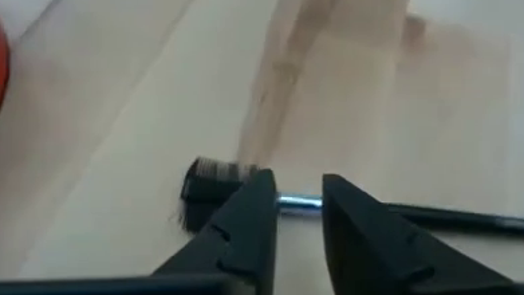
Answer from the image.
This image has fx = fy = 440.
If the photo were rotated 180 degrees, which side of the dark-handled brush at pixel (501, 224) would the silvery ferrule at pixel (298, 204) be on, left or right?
right
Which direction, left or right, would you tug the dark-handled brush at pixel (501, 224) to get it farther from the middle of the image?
right
